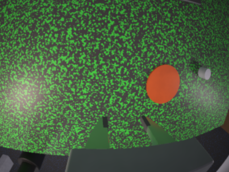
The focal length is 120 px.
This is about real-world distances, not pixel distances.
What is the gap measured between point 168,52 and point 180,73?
64 millimetres

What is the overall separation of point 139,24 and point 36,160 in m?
0.498

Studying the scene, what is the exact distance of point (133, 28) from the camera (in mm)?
223

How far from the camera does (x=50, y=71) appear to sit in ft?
0.727

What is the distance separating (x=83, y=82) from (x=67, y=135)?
0.492 feet

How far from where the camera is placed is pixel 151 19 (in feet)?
0.730

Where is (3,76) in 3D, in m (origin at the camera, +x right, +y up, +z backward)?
(-0.265, 0.028, -0.200)

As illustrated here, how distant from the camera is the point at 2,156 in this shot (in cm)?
101.0

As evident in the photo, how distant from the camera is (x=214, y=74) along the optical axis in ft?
0.967

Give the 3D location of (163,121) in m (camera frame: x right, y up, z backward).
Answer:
(0.138, -0.096, -0.306)

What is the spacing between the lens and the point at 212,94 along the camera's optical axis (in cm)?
31.7

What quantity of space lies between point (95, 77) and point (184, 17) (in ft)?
0.867

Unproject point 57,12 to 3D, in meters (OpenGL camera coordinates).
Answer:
(-0.107, 0.149, -0.188)

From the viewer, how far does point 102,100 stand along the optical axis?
0.258m

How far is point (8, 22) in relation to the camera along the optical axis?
167 mm

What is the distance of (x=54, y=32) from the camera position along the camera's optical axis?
0.200 m
